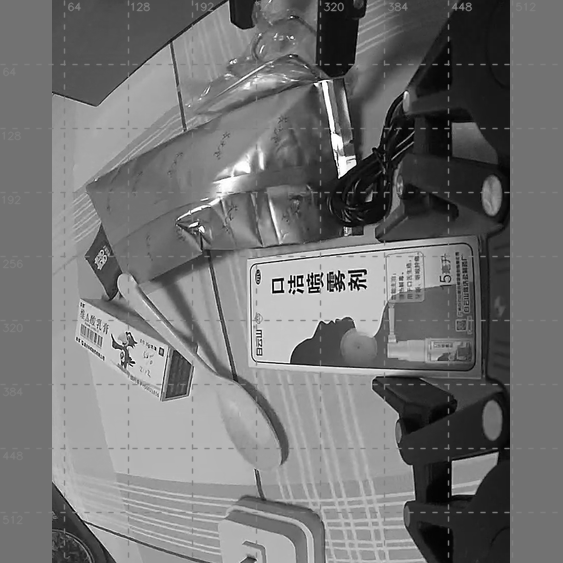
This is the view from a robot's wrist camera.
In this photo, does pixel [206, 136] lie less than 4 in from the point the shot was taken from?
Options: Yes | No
No
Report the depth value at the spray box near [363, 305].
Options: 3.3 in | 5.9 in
5.9 in
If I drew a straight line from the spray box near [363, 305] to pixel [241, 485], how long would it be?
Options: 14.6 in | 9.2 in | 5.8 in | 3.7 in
5.8 in
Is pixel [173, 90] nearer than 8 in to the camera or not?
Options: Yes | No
No
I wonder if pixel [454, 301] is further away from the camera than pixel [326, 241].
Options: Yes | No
No
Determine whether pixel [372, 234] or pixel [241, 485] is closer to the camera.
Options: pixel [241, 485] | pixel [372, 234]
pixel [372, 234]
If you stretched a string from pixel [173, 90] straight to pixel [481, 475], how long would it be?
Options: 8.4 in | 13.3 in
13.3 in
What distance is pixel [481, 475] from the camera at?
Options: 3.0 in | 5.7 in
5.7 in
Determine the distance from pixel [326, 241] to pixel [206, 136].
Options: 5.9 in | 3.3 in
3.3 in
